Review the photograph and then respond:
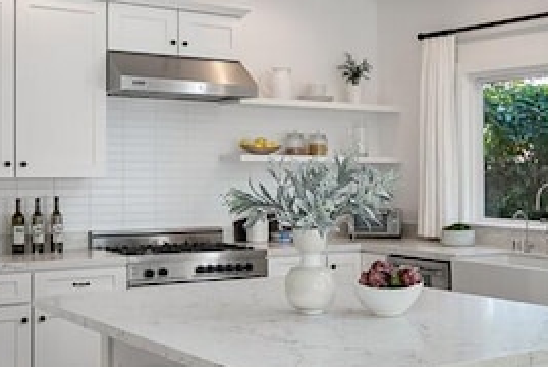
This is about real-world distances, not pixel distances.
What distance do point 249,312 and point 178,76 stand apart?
2.61 meters

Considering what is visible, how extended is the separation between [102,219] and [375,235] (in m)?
1.86

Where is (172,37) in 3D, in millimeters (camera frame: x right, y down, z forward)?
(-578, -834, 5763)

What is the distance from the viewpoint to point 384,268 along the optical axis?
3106 millimetres

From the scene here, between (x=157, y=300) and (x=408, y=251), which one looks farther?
(x=408, y=251)

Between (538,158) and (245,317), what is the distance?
3.34 metres

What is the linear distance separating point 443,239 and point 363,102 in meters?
1.36

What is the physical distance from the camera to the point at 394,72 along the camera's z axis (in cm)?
691

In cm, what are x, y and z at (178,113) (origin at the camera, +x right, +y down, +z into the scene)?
(-59, -43, 617)

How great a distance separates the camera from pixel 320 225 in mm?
3043

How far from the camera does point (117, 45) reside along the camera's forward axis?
558cm

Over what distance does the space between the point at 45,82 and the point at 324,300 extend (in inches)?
109

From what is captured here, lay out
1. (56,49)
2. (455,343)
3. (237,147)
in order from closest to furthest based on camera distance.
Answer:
(455,343) < (56,49) < (237,147)

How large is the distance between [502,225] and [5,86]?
308 cm

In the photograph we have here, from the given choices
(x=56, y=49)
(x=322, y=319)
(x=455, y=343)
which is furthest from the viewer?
(x=56, y=49)

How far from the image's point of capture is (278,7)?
6659 millimetres

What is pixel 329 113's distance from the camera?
6827 millimetres

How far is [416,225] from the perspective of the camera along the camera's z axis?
665 centimetres

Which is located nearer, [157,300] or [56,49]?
[157,300]

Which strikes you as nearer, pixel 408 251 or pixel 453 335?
pixel 453 335

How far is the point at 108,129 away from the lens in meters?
5.91

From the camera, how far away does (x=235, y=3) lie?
21.3ft

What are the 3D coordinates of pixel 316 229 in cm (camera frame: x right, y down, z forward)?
(14, 15, 306)
